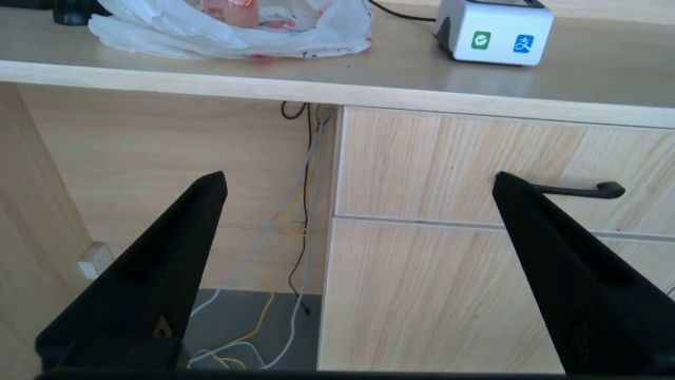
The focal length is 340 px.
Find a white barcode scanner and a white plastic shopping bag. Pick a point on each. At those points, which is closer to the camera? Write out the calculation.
White barcode scanner: at (490, 31), depth ≈ 36.1 cm
White plastic shopping bag: at (170, 35), depth ≈ 31.6 cm
Depths: 31.6 < 36.1
Closer: white plastic shopping bag
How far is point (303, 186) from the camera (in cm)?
99.8
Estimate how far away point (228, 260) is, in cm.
120.7
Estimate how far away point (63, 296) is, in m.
1.066
